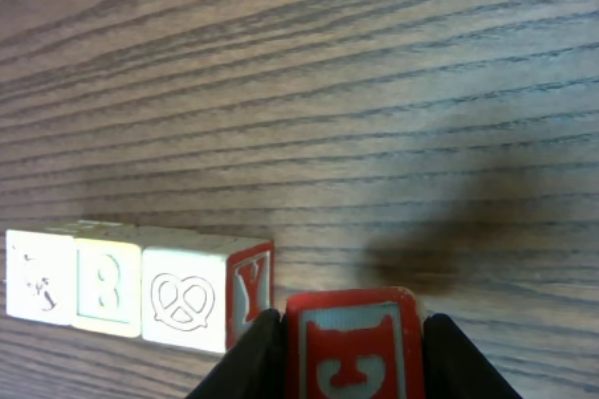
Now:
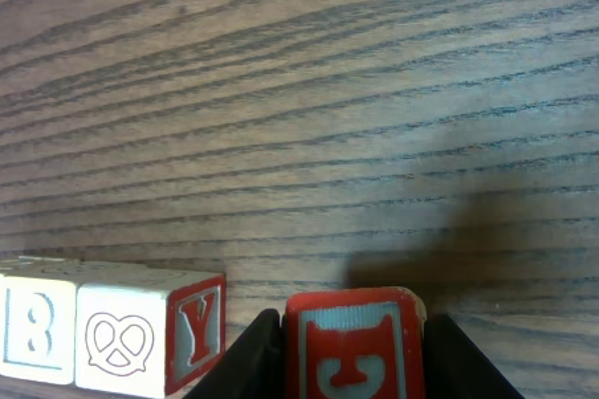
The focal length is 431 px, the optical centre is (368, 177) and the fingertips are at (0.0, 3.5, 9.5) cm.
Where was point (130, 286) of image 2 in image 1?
[191, 250]
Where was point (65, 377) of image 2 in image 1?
[133, 330]
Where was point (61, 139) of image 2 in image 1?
[114, 111]
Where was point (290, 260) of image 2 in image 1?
[335, 228]
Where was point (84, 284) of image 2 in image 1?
[148, 246]
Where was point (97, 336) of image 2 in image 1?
[161, 294]
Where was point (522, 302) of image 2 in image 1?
[562, 272]
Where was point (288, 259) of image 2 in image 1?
[333, 227]
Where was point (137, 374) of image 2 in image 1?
[199, 329]
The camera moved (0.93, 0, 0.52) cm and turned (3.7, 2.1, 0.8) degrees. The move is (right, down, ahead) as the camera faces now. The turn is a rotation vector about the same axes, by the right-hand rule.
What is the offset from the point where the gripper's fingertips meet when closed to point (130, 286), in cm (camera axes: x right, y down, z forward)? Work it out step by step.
In image 1: (191, 250)
Lens distortion: small
Corrected for the turn = (191, 250) rotated by (-3.7, -2.1, -0.8) degrees = (171, 283)
Disparity in x = 171 - 130 = 41 px
Pixels from centre = 171 - 368 = -197 px
Depth = (focal length * move right - pixels from centre * move ahead) / disparity = (431 * 0.93 - (-197) * 0.52) / 41 = (400.83 - (-102.44)) / 41 = 503.27 / 41 = 12.3 cm
Right of the camera = (x - centre x) * depth / focal length = (130 - 368) * 12.3 / 431 = -6.8 cm
Down from the camera = (y - centre y) * depth / focal length = (286 - 177) * 12.3 / 431 = 3.1 cm
Offset = (right, down, depth) - fingertips = (-6.8, 3.1, 12.3) - (0.0, 3.5, 9.5) = (-6.8, -0.4, 2.8) cm
Would the fingertips close on that exact spot? no
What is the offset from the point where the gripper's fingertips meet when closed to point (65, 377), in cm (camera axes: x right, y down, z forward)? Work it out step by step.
In image 1: (133, 330)
Lens distortion: small
Corrected for the turn = (133, 330) rotated by (-3.7, -2.1, -0.8) degrees = (108, 369)
Disparity in x = 108 - 65 = 43 px
Pixels from centre = 108 - 368 = -260 px
Depth = (focal length * move right - pixels from centre * move ahead) / disparity = (431 * 0.93 - (-260) * 0.52) / 43 = (400.83 - (-135.2)) / 43 = 536.03 / 43 = 12.5 cm
Right of the camera ≈ -8.9 cm
Down from the camera ≈ 5.9 cm
Offset = (right, down, depth) - fingertips = (-8.9, 5.9, 12.5) - (0.0, 3.5, 9.5) = (-8.9, 2.4, 3.0) cm
Would the fingertips close on that exact spot? no
